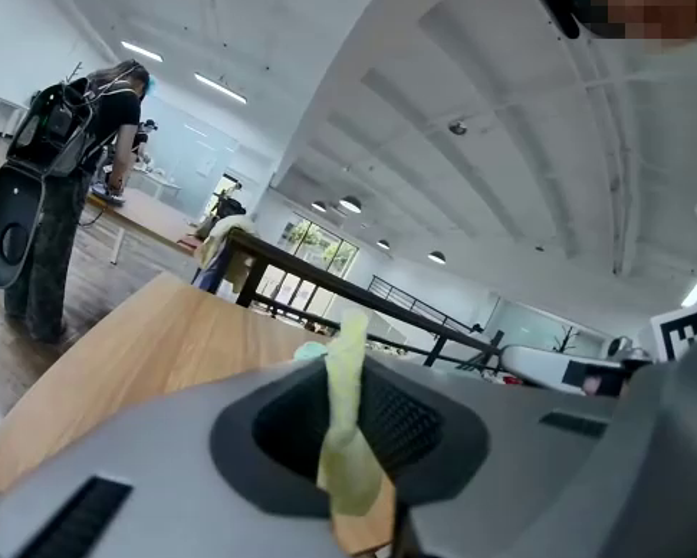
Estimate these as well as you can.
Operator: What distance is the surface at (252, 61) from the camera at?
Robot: 263.2cm
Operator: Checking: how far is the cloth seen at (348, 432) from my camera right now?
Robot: 9.3cm
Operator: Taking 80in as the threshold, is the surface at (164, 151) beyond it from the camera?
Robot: yep
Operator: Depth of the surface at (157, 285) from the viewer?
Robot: 56.3cm
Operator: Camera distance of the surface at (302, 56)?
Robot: 232.9cm
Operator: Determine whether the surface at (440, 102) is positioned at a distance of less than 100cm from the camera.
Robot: nope
